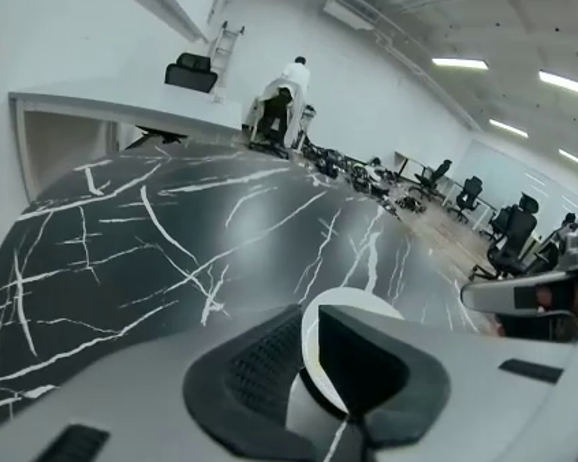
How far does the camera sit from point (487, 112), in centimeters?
392.7
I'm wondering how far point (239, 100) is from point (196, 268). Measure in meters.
4.285
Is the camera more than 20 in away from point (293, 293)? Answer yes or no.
no
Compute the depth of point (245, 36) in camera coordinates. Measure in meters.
2.822
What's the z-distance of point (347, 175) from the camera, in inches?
131.1
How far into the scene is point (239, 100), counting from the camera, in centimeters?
353.5
